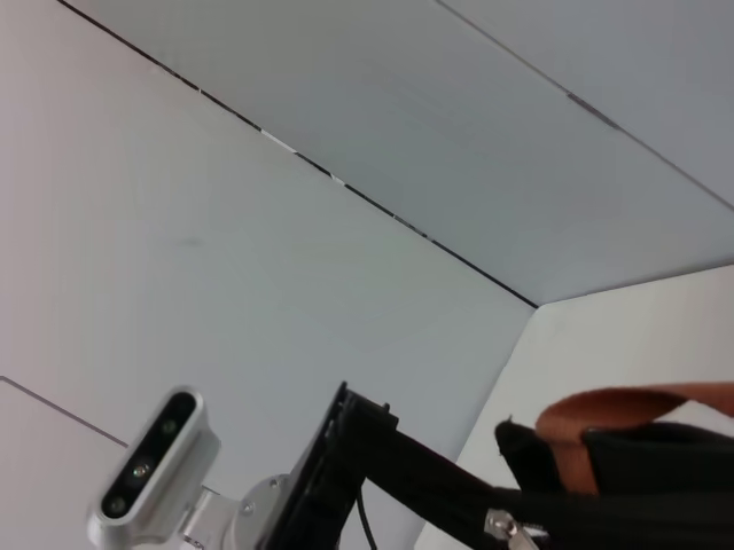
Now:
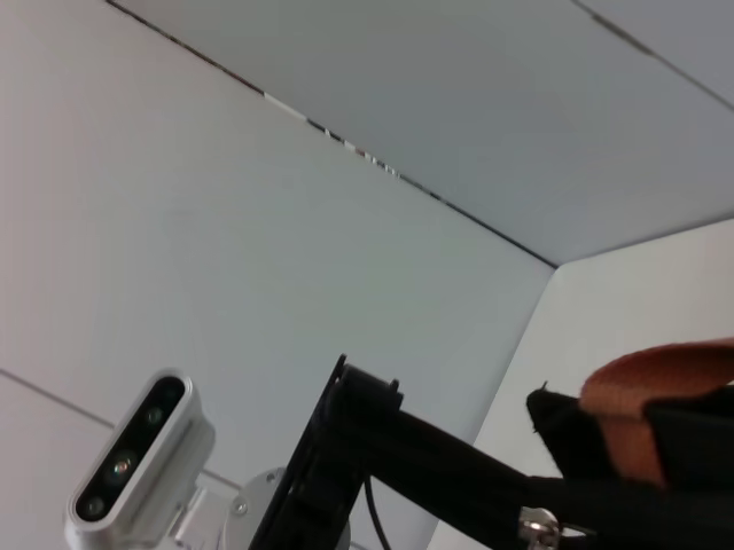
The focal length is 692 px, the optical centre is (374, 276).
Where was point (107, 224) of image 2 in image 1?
[120, 247]
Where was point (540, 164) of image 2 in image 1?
[523, 214]
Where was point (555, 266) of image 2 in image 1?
[536, 306]
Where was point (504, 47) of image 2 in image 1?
[491, 113]
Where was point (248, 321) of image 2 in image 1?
[246, 344]
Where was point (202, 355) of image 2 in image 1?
[201, 374]
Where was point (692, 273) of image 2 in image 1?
[654, 321]
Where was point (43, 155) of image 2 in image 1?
[65, 180]
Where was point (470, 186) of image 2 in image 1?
[460, 229]
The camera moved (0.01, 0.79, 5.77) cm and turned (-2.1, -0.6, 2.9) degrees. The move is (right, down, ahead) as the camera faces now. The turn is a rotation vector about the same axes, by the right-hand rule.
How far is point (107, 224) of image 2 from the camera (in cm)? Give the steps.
Same point in image 1: (120, 247)
Lens distortion: small
Corrected for the turn = (120, 247) rotated by (2.1, 0.6, -2.9) degrees = (126, 234)
Parallax in x = 126 − 107 = 19 px
Pixels from centre = 126 − 374 = -248 px
Depth = (focal length × move right − pixels from centre × move ahead) / parallax = (692 × 0.01 − (-248) × 5.77) / 19 = (6.92 − (-1430.96)) / 19 = 1437.88 / 19 = 75.7 cm
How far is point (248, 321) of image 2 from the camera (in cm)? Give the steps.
Same point in image 1: (246, 344)
Lens distortion: small
Corrected for the turn = (246, 344) rotated by (2.1, 0.6, -2.9) degrees = (257, 325)
Parallax in x = 257 − 248 = 9 px, too small to triangulate
Estimated depth ≈ 79.4 cm
